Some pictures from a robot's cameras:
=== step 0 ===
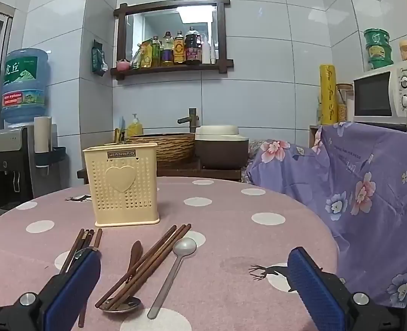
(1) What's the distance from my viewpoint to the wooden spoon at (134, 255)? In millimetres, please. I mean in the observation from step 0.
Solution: 317 millimetres or so.
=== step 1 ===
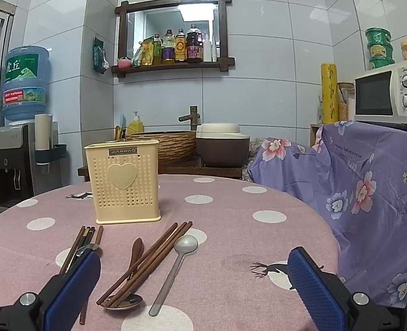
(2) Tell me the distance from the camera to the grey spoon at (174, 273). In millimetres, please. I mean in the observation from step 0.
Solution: It's about 289 millimetres away.
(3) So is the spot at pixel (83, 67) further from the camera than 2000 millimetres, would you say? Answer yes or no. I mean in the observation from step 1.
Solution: no
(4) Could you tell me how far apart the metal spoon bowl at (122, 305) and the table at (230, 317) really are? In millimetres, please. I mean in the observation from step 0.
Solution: Around 118 millimetres, point to point.
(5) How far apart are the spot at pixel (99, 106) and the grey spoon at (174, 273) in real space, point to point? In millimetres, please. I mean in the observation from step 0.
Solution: Best guess: 1275 millimetres.
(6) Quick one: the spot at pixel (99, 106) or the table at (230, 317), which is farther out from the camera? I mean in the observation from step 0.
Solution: I'd go with the spot at pixel (99, 106).
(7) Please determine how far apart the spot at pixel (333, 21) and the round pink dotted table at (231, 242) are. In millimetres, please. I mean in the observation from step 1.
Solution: 1635 millimetres or so.
